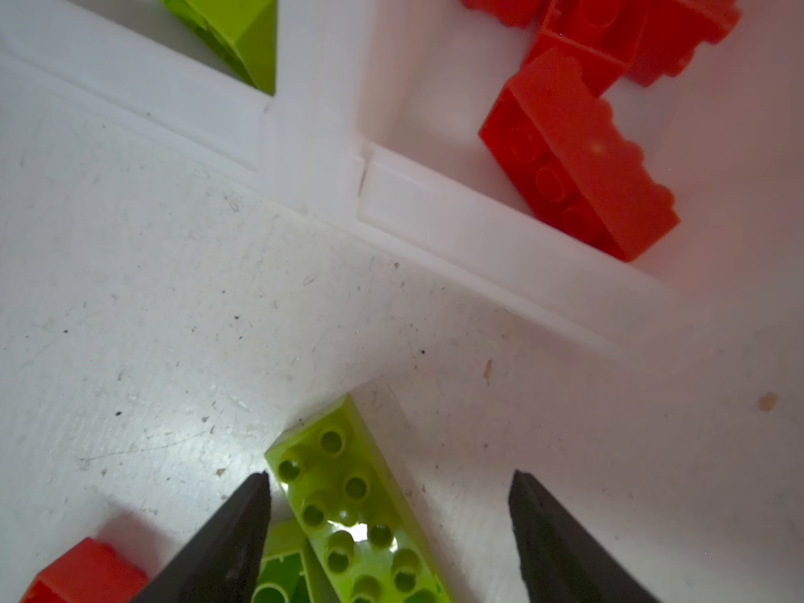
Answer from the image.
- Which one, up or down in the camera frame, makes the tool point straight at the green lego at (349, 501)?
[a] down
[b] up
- a
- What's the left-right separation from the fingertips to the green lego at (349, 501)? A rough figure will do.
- left: 11 mm
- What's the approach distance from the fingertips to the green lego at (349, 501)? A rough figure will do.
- 11 mm
